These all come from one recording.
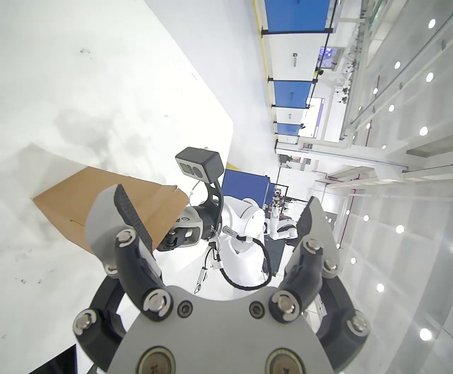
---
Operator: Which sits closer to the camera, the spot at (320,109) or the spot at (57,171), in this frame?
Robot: the spot at (57,171)
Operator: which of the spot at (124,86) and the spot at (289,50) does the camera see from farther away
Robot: the spot at (289,50)
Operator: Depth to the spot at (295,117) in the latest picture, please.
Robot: about 540 cm
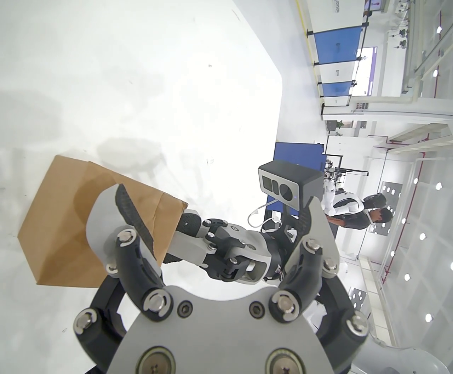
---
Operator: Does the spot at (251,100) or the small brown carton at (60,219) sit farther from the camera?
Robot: the spot at (251,100)
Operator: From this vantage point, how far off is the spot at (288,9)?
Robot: about 226 cm
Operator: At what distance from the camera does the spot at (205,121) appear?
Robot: about 31 cm
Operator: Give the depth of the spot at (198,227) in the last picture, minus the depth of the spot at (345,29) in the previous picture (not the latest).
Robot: -546 cm
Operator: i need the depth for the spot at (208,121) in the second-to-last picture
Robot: about 53 cm
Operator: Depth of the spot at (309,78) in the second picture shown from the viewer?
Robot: about 406 cm
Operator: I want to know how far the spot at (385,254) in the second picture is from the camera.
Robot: about 619 cm
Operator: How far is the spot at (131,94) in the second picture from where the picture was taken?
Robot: about 19 cm
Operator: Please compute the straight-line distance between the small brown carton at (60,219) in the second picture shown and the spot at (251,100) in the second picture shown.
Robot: about 45 cm
